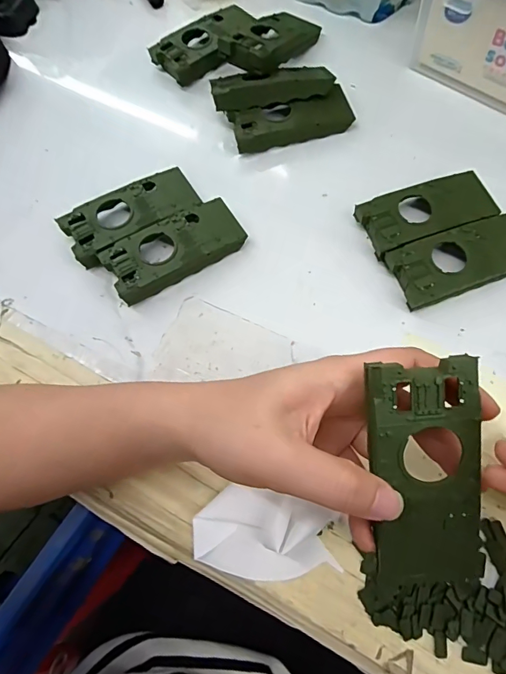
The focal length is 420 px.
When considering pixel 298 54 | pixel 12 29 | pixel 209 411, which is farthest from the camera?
pixel 12 29

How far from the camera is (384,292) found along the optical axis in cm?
31.1

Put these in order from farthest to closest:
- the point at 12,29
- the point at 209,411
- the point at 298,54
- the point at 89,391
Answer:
the point at 12,29 → the point at 298,54 → the point at 89,391 → the point at 209,411

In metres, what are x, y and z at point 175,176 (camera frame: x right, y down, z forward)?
(-0.062, -0.132, 0.357)

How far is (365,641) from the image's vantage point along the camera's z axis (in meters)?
0.233

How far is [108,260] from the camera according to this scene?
1.063 ft

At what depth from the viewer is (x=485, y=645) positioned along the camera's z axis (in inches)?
8.75

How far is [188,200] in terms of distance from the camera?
34.4cm

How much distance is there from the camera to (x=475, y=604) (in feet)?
0.748

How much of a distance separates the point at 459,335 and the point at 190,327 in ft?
0.648

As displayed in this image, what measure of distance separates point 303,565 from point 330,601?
0.025m

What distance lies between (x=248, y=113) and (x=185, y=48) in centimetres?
10.0

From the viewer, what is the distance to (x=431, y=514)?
17.6 cm

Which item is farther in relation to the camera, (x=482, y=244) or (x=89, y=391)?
(x=482, y=244)

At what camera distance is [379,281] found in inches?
12.35

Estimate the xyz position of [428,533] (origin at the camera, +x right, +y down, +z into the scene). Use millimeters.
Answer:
(79, 88, 178)

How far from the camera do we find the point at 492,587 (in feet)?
0.763

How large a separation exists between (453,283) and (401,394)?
158 millimetres

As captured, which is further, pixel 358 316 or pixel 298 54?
pixel 298 54

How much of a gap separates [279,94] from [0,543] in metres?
0.486

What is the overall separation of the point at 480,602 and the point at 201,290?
275mm

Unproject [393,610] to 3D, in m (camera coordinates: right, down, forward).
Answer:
(0.082, 0.160, 0.232)

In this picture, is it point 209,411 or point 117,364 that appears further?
point 117,364
